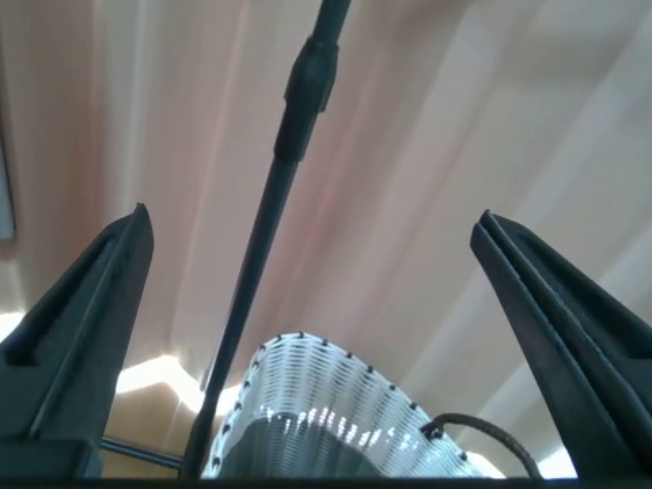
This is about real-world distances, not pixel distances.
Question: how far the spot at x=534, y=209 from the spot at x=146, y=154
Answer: I'd say 51.6 centimeters.

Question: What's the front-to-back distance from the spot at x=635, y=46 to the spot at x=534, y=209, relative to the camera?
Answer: About 11.9 centimeters.

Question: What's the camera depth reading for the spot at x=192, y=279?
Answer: Depth: 66.6 centimeters.

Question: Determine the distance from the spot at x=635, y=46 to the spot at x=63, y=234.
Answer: approx 75.5 centimeters

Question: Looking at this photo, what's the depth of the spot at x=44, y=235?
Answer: 62.1 centimeters from the camera.

